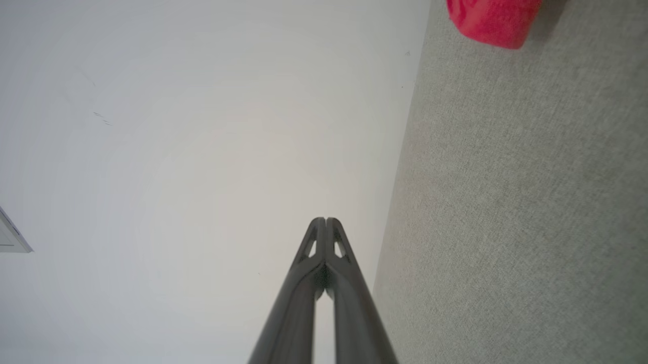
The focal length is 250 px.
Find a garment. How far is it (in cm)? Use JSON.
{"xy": [493, 20], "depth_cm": 12.4}
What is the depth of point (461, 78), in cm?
21.7
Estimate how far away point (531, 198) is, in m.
0.144
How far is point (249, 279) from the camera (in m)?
0.762
